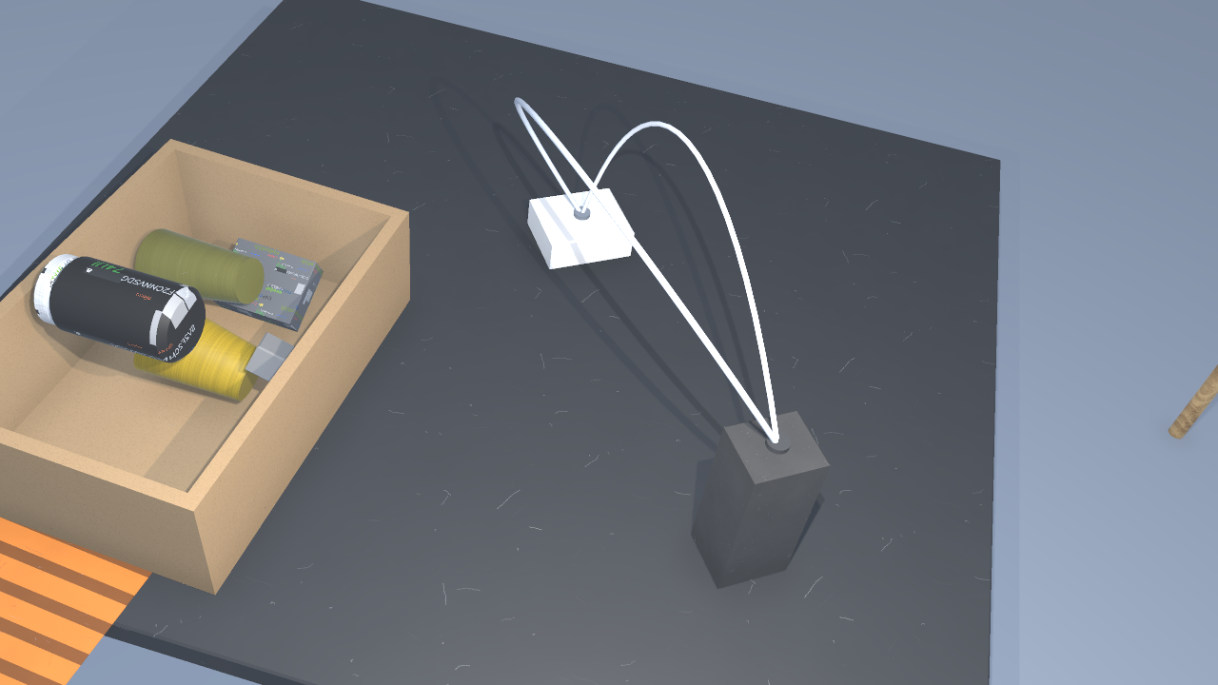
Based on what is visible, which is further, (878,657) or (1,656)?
(878,657)

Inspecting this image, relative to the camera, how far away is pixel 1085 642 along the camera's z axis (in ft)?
5.680

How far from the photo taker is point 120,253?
108.4 centimetres

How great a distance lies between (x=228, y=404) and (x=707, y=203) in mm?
606

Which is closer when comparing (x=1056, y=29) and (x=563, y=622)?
(x=563, y=622)

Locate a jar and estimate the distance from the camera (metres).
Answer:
(120, 306), 0.935 metres

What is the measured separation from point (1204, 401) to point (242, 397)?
65.90 inches

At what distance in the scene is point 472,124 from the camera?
1.407 meters

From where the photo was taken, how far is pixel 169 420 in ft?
3.400

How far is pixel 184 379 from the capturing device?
3.345 feet

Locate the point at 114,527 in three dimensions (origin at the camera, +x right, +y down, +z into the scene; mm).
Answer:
(-395, 148, 898)

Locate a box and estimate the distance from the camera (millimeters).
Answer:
(279,286), 1115 millimeters

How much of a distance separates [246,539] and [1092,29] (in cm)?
286.5

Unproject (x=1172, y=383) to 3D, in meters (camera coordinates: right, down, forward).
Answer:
(1.079, 0.079, 2.151)

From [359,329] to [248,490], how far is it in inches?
7.90

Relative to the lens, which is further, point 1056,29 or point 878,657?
point 1056,29

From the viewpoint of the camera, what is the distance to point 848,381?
1.179 meters

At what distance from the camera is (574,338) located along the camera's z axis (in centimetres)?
117.4

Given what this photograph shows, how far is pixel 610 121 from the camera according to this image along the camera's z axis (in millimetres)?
1446
